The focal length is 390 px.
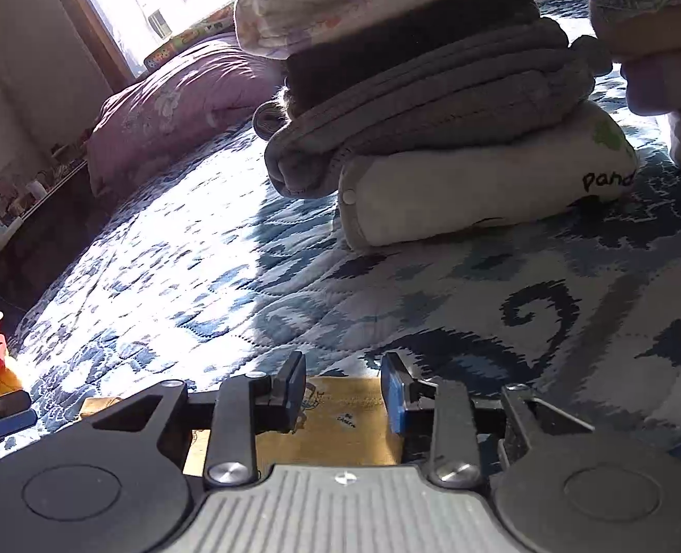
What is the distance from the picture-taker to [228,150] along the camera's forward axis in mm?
792

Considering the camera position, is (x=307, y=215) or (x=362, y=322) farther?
(x=307, y=215)

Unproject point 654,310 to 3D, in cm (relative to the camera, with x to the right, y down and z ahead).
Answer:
(14.3, 1.7, 13.3)

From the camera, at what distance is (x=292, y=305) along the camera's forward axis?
0.264m

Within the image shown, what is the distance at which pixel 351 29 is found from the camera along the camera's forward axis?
0.230 metres

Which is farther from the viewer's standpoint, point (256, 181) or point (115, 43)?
point (115, 43)

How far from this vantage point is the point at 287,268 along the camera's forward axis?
298 mm

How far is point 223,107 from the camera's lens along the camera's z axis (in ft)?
3.281

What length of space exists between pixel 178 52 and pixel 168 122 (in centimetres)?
63.4

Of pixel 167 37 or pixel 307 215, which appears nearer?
pixel 307 215

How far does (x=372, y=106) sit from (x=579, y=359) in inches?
7.43

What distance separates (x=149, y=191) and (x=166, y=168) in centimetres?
16.5

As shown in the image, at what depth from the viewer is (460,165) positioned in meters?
0.210

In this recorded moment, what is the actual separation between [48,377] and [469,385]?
0.502m

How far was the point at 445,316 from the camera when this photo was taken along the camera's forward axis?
0.641 ft

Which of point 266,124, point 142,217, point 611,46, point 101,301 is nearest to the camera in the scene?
point 611,46

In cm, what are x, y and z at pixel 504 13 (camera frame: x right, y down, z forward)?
(10.6, -16.8, 18.9)

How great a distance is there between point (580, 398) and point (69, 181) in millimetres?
1747

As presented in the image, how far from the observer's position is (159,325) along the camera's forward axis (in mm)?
328

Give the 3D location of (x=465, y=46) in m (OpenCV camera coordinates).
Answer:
(0.076, -0.139, 0.196)

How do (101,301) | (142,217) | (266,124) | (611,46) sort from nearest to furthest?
(611,46) → (266,124) → (101,301) → (142,217)

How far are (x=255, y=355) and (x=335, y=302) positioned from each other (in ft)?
0.205

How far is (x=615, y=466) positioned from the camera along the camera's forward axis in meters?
0.050
